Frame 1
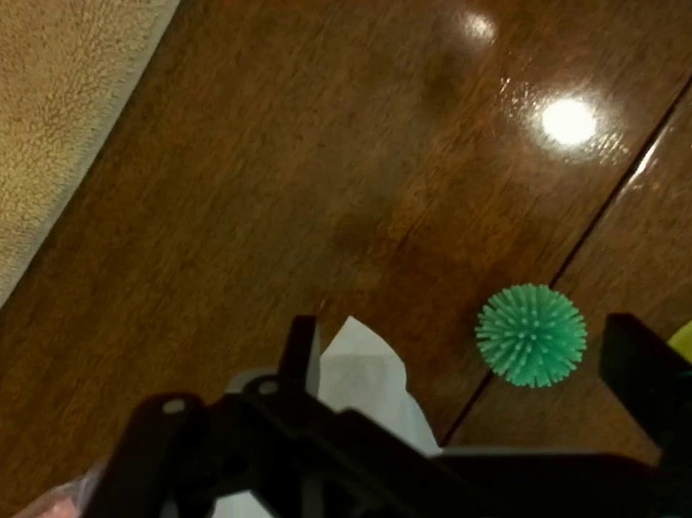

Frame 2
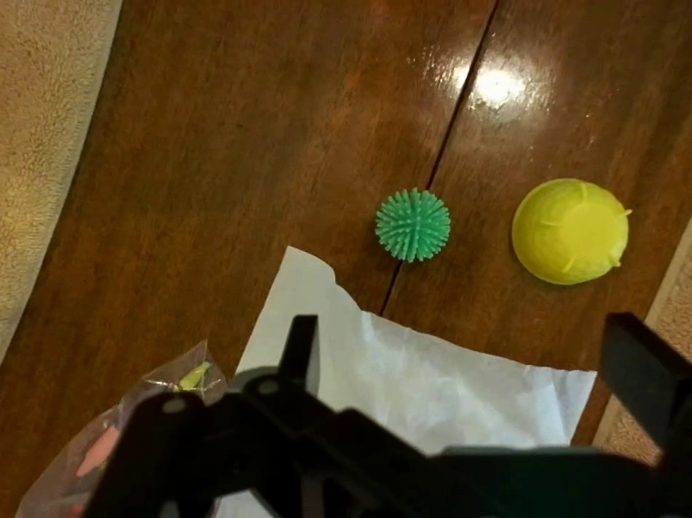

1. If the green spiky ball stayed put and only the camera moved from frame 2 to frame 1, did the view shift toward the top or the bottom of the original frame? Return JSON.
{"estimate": "the top"}
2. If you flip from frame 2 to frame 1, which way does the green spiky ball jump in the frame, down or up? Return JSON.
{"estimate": "down"}
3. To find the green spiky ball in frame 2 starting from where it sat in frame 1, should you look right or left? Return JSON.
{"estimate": "left"}
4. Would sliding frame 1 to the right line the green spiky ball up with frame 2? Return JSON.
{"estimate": "no"}
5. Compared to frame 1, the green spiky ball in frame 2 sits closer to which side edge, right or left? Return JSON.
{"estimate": "left"}
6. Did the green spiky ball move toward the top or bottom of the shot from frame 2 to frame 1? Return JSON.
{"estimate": "bottom"}
